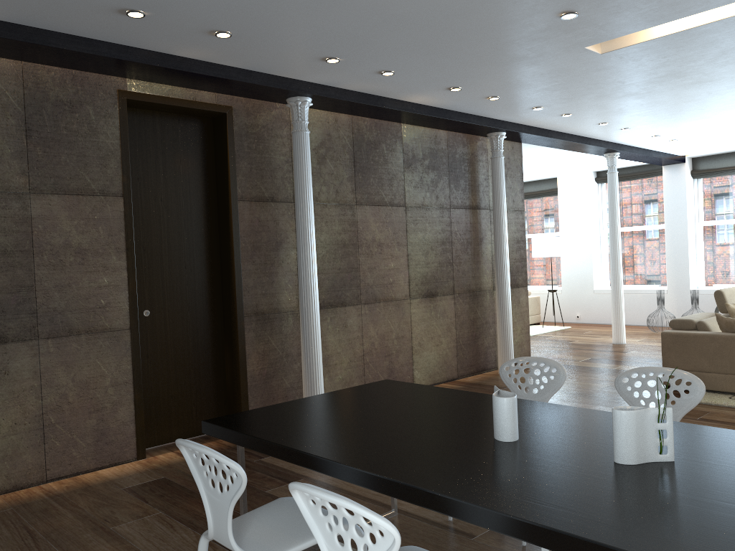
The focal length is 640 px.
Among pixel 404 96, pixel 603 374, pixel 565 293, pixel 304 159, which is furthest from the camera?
pixel 565 293

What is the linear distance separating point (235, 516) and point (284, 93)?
3429 millimetres

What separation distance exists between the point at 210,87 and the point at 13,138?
1523mm

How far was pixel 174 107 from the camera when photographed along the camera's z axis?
16.9ft

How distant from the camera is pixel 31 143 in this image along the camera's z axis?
172 inches

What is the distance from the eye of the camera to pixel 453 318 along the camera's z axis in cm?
741

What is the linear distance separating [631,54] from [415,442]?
4.12 meters

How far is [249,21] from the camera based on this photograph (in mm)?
4076

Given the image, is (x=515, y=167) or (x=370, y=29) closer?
(x=370, y=29)

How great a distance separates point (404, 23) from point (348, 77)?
1.23 m

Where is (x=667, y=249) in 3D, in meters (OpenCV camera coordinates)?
(5.36, -0.47, 11.39)

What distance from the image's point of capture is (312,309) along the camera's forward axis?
18.4 ft

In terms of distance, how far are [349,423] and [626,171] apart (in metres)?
11.0

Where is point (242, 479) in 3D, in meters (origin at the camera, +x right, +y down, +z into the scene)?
(-0.41, 0.67, 2.08)

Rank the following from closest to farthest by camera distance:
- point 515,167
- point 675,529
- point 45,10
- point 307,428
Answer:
point 675,529, point 307,428, point 45,10, point 515,167

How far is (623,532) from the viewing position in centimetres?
156

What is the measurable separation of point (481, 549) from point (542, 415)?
84 cm

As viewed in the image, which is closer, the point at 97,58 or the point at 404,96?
the point at 97,58

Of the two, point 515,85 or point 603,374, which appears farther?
point 603,374

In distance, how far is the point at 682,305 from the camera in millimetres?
11246

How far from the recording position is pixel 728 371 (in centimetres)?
595

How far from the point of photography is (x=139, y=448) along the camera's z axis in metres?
4.84

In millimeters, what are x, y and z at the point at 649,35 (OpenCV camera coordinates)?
(2128, -1814, 4808)
